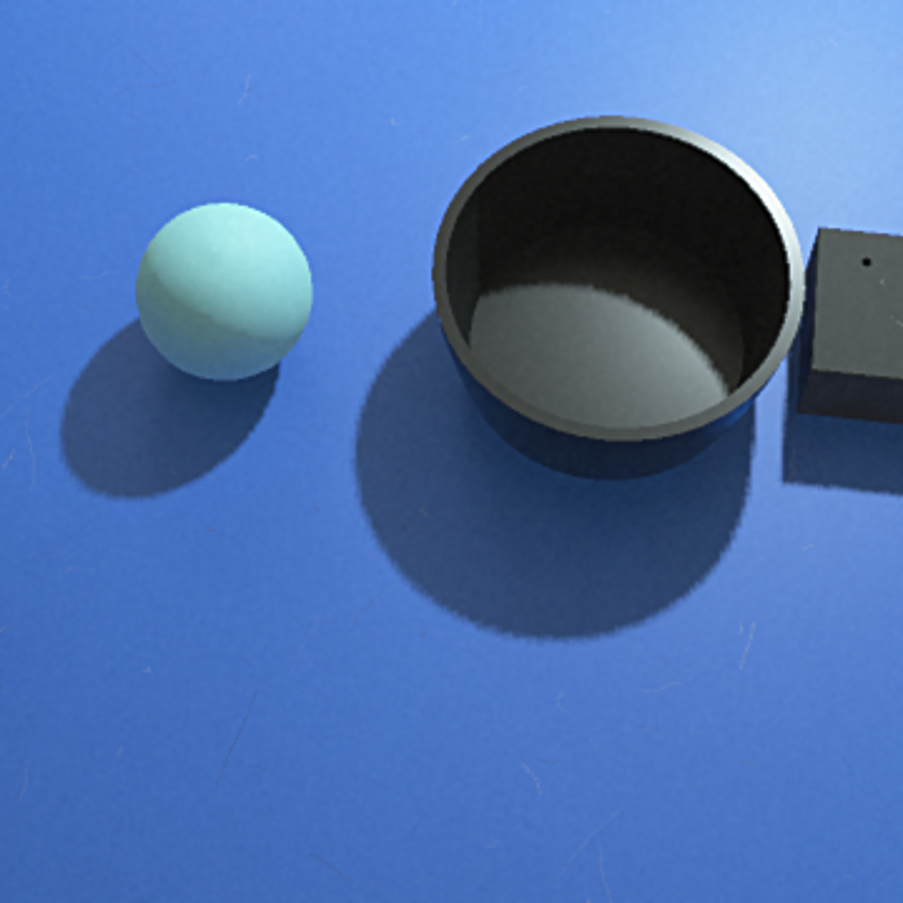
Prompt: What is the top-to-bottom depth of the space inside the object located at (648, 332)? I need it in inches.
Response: 2.2

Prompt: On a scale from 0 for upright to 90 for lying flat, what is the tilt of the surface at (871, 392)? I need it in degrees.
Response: 0

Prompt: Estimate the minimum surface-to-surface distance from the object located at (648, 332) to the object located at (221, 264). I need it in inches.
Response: 1.9

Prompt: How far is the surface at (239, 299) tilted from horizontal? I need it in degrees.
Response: 37

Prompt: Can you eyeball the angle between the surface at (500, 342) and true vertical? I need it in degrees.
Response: 90

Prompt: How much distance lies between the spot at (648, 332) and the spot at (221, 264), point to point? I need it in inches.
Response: 6.8

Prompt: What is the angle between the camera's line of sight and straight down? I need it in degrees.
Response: 25

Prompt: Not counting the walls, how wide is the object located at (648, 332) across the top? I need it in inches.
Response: 5.0

